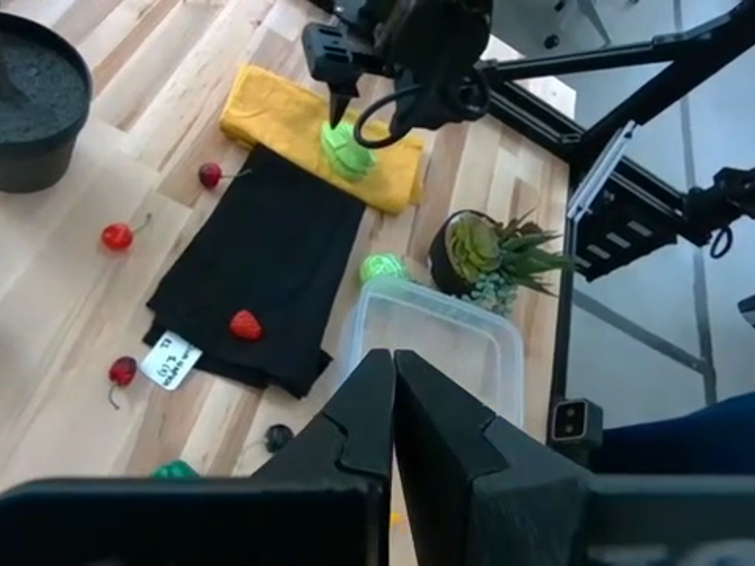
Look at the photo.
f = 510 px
With 12 o'clock as straight ahead, which is closer to the direction of the red berry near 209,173 for a viewer in front of the camera looking back at it: 9 o'clock or 3 o'clock?
Answer:
3 o'clock
Relative to the red berry, does the gripper go toward or away from it when sliding slightly left in the camera's view?
Answer:
Toward
Does the black cloth near 261,264 fall inside the left half of the frame?
Answer:
Yes
Which direction, left or right, do you sweep the white tag near 167,363 to get it closer to the gripper, as the camera sees it?
Answer:
Right
If the robot turned its wrist camera as little as possible so that the black cloth near 261,264 just slipped out of view, would it turn left or right?
Answer:
Right
